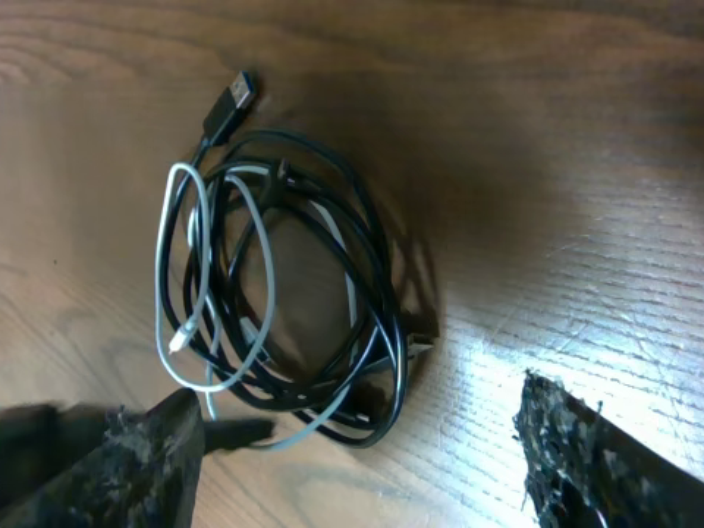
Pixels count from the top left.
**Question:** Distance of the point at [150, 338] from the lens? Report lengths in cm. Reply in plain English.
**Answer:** The point at [150, 338] appears at a camera distance of 33.7 centimeters.

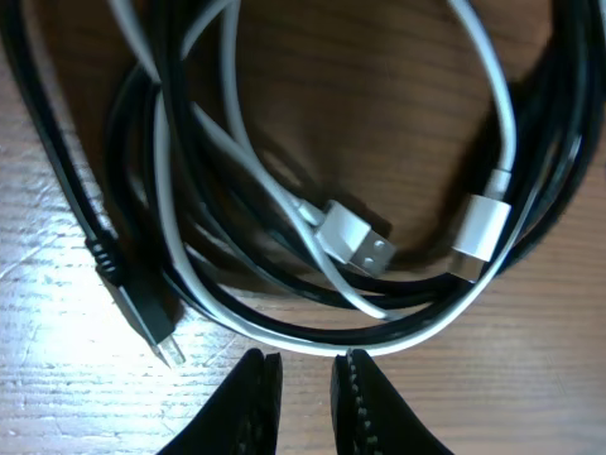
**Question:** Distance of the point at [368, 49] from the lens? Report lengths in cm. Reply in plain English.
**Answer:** The point at [368, 49] appears at a camera distance of 10.3 centimeters.

